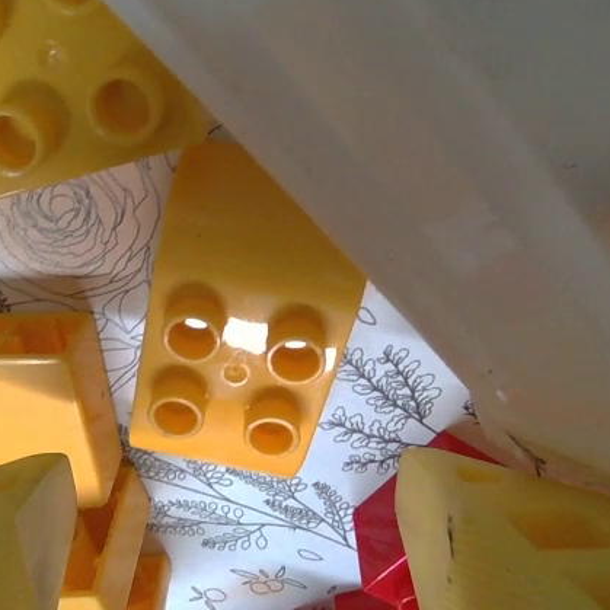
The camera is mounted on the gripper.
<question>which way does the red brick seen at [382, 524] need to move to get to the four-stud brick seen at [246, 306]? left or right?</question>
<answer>left</answer>
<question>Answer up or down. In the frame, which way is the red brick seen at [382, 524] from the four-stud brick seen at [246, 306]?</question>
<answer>down</answer>
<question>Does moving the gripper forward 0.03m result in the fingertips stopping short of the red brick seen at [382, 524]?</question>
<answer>no</answer>
